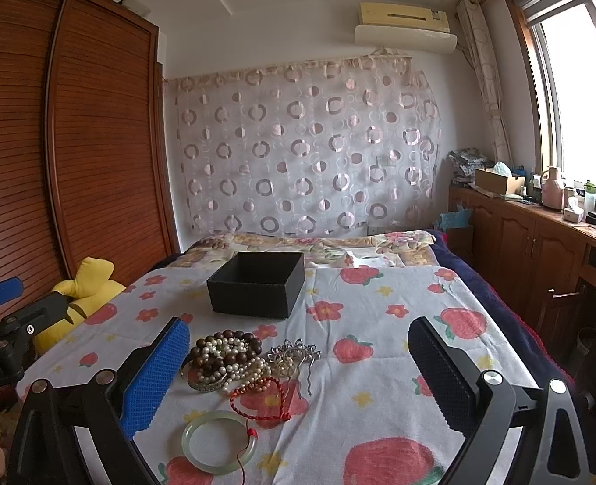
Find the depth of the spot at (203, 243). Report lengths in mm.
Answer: 1509 mm
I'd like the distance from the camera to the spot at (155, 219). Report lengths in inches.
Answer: 51.7 in
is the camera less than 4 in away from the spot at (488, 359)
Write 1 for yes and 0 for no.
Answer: 0
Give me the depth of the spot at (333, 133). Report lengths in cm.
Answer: 202.5 cm
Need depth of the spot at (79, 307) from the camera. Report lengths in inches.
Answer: 22.6 in
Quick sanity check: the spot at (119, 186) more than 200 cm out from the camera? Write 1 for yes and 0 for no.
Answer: 0
